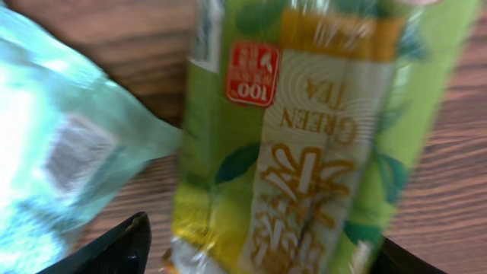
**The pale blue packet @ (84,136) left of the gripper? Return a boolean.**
true

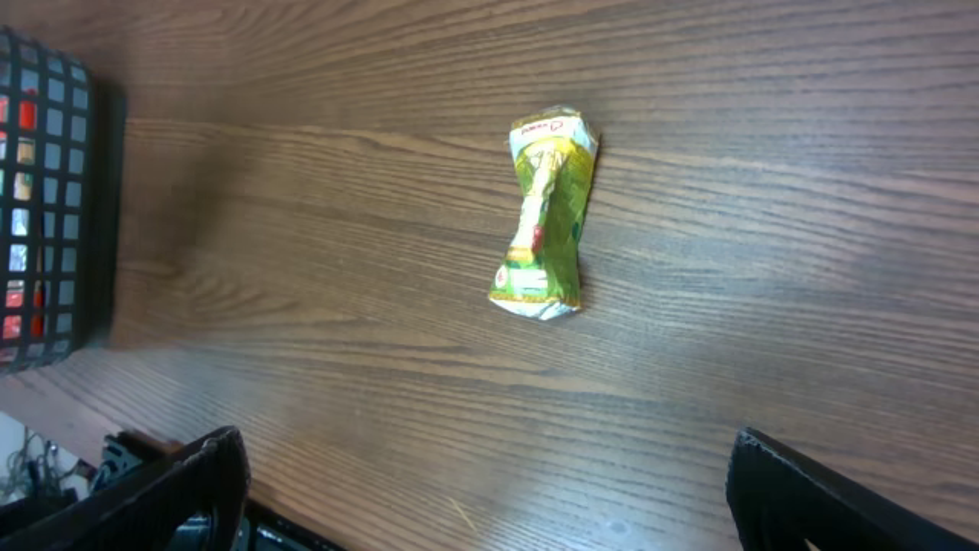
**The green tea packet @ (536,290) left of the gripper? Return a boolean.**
false

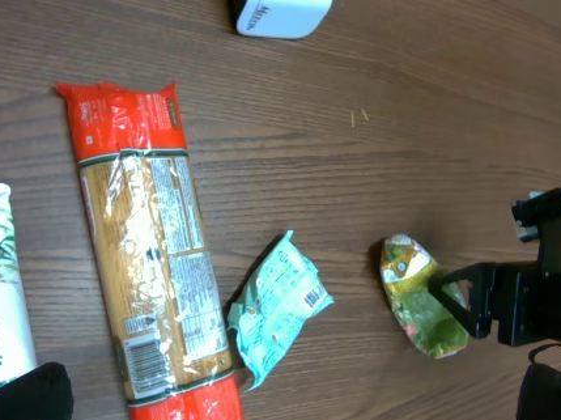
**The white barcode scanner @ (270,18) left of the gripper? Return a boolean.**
true

